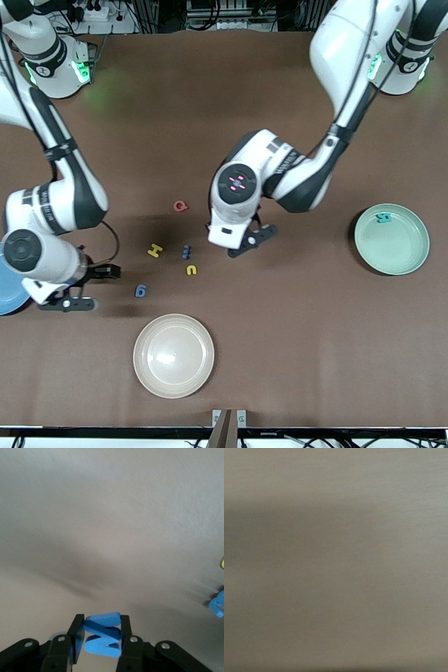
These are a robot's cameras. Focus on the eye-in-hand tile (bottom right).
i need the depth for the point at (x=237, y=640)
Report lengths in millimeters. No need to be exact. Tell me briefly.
Maybe 205 millimeters.
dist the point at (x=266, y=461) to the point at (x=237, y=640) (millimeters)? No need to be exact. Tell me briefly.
Looks like 92 millimeters.
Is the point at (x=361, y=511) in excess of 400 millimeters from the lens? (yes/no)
no
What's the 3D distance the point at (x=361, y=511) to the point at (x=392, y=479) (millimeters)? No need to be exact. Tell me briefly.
About 21 millimeters apart.
